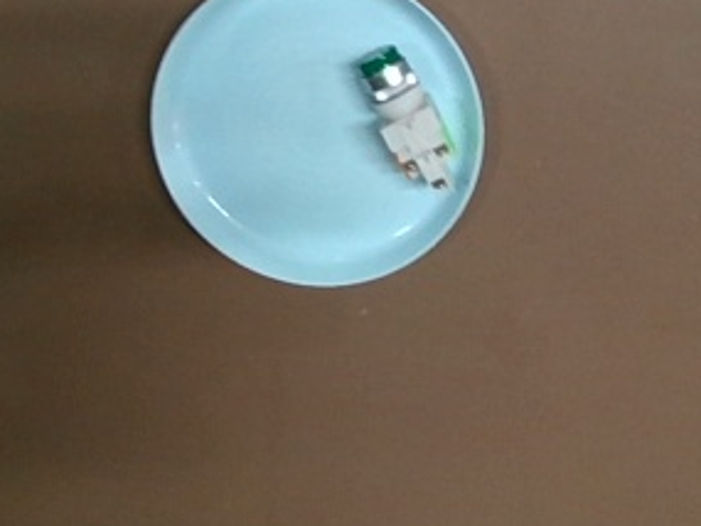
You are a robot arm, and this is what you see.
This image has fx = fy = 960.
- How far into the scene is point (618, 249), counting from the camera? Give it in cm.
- 55.4 cm.
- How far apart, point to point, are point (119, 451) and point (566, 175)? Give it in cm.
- 34.5 cm.
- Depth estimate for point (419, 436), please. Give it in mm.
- 619 mm.
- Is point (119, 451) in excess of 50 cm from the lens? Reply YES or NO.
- YES.
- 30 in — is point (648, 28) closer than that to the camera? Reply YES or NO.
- YES.
